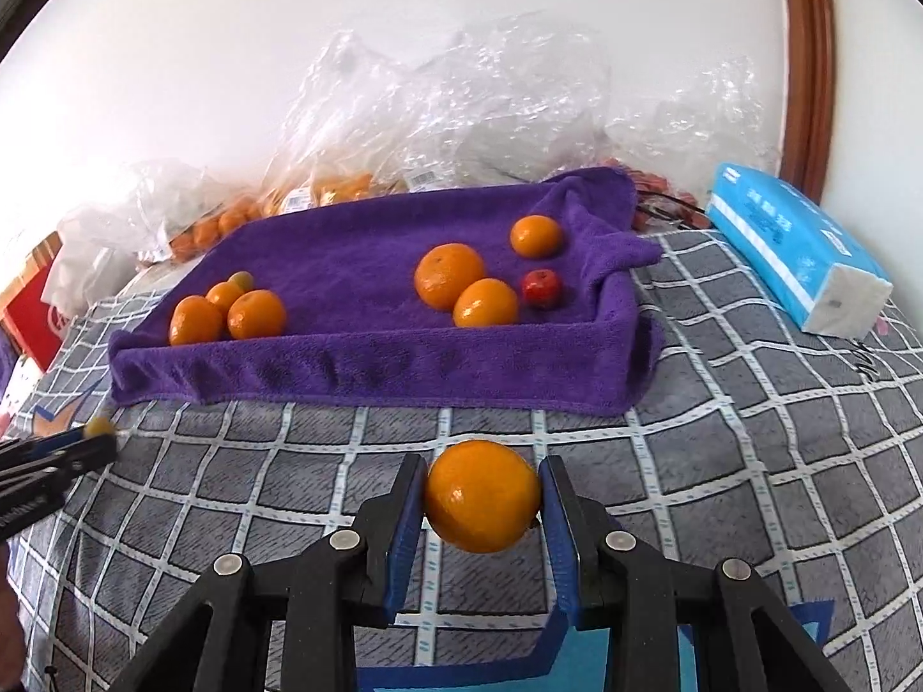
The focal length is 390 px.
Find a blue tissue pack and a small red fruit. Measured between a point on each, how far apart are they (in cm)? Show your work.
Blue tissue pack: pixel (795, 245), depth: about 18.2 cm
Small red fruit: pixel (541, 287), depth: about 21.8 cm
Difference in the image plane: about 16.8 cm
Depth difference = 21.8 - 18.2 = 3.6 cm
Total distance = sqrt(difference in the image plane^2 + depth difference^2) = sqrt(16.8^2 + 3.6^2) = 17.2 cm
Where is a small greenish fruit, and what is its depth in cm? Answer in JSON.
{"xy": [241, 280], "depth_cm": 26.5}
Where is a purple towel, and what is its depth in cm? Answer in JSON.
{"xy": [380, 366], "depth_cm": 17.2}
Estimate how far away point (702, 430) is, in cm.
14.6
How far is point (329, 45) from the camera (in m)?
0.283
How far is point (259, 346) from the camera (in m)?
0.175
